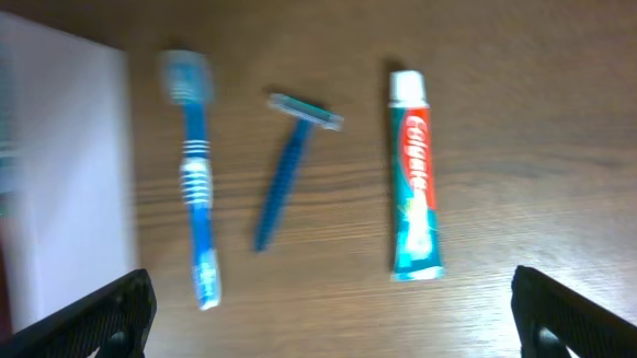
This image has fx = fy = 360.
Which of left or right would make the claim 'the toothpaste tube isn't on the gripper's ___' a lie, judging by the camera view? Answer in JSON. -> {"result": "right"}
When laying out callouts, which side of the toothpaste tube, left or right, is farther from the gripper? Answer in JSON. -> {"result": "right"}
